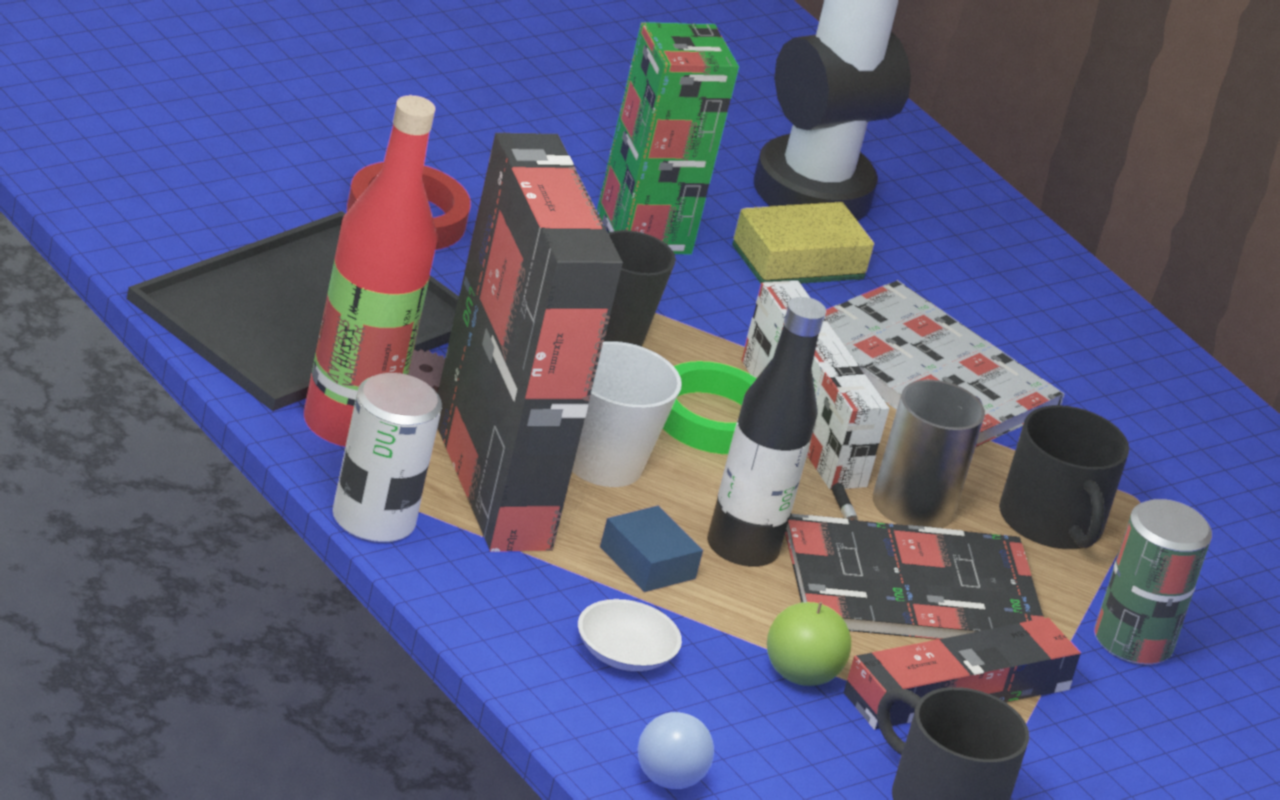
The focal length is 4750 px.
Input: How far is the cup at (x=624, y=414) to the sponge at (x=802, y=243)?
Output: It comes to 0.41 metres.
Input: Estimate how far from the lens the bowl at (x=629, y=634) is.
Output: About 3.68 metres.
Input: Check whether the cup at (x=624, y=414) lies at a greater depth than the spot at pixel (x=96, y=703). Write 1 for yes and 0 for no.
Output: 0
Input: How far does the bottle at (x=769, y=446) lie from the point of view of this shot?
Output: I'd say 3.73 metres.
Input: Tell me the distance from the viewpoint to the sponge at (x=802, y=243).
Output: Close to 4.14 metres.
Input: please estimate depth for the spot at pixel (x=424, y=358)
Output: I'd say 3.91 metres.
